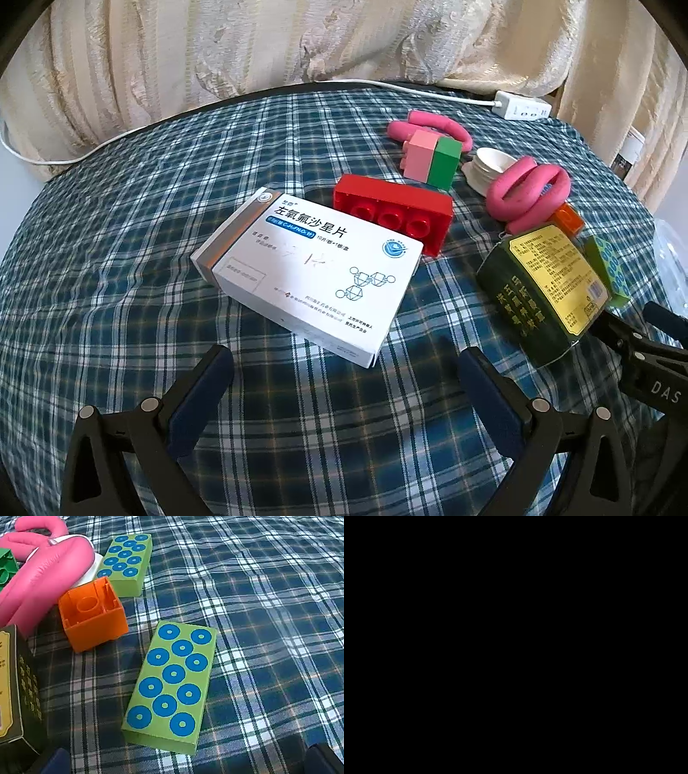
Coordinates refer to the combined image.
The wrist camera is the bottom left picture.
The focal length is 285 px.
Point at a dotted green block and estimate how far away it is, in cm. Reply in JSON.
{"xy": [171, 691], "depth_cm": 11.8}
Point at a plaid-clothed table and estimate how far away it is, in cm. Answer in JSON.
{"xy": [280, 617], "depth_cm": 16.3}
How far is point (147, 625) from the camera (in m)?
0.160
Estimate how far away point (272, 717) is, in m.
0.125
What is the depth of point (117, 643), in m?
0.152
